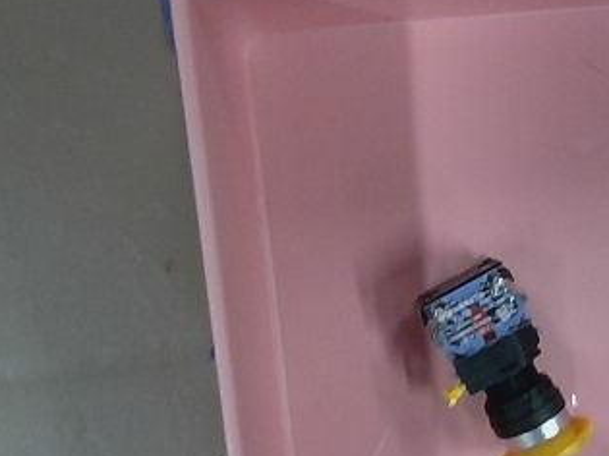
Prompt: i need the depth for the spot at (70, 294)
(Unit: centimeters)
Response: 34.5 centimeters.

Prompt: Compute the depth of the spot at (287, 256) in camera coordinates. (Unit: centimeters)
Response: 34.0 centimeters.

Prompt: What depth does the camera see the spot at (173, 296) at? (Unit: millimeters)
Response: 344 millimeters.

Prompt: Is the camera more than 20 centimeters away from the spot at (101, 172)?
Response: Yes.

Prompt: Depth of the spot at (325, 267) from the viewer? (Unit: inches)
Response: 13.4 inches.

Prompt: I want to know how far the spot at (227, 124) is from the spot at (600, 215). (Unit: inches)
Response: 5.7 inches.

